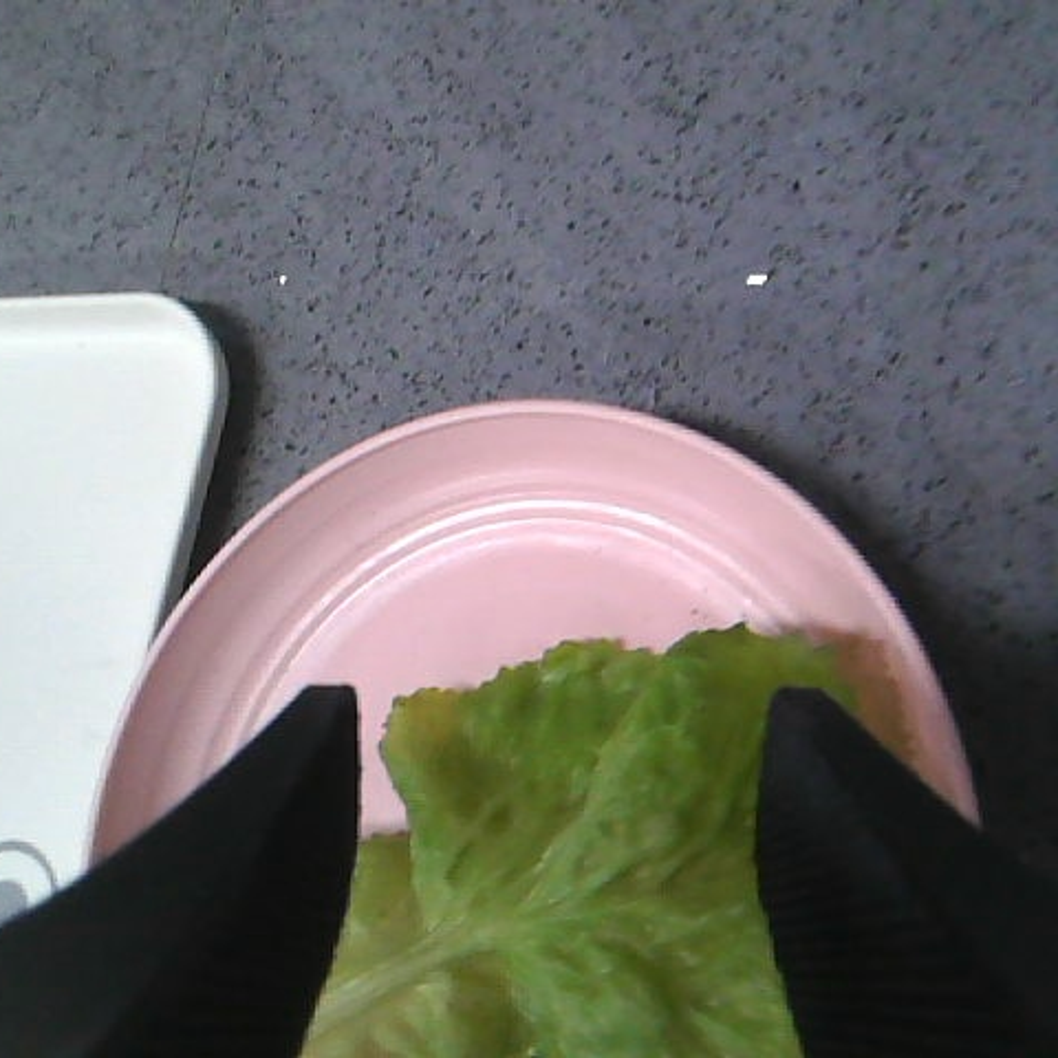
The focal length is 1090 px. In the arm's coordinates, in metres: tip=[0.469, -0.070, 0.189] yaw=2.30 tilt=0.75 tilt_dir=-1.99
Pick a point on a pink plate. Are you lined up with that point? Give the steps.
Pink plate: pixel (474, 538)
Where the gripper would land if lowered vertically: (743, 801)
Offset right in the picture ~ -0.068 m
Offset up in the picture ~ 0.062 m
Picture right, in the arm's axes = (cos(yaw), sin(yaw)) = (cos(2.30), sin(2.30)) = (-0.666, 0.746)
Picture up, in the arm's axes = (-sin(yaw), cos(yaw)) = (-0.746, -0.666)
Move = offset right * picture right + offset up * picture up = -0.068 * (-0.666, 0.746) + 0.062 * (-0.746, -0.666) = (-0.001, -0.092) m
New position = tip + move = (0.469, -0.070) + (-0.001, -0.092) = (0.468, -0.162) m
Distance to move = sqrt((-0.001)**2 + (-0.092)**2) = 0.092 m
Lined up (within 0.02 m)? 0.092 >= 0.02, so no
